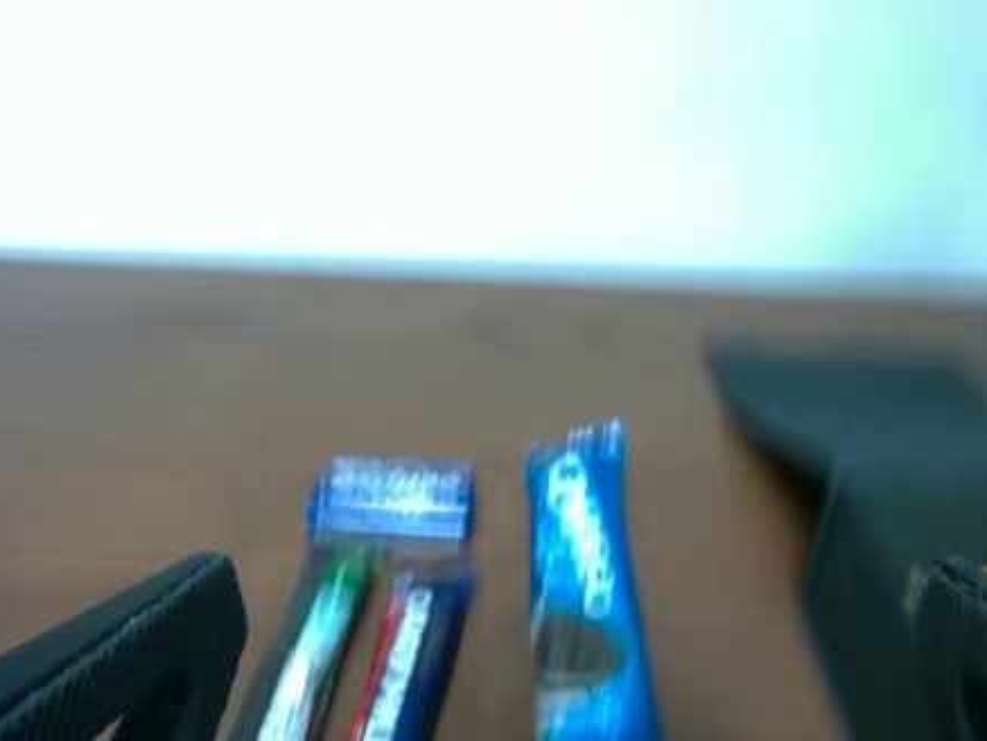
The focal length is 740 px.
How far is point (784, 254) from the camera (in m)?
0.667
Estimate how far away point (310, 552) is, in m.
0.328
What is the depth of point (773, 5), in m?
0.577
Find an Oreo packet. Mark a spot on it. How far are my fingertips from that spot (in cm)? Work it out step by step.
Where the fingertips would meet: pixel (566, 596), depth ≈ 9.5 cm
Oreo packet: pixel (590, 649), depth ≈ 26.4 cm
Ahead = object depth − fingertip depth = 26.4 − 9.5 = 16.9 cm
Right of the fingertips ≈ 0.7 cm
Down from the fingertips ≈ 7.9 cm
Total distance = √(ahead² + right² + down²) = √(16.9² + 0.7² + 7.9²) = 18.7 cm
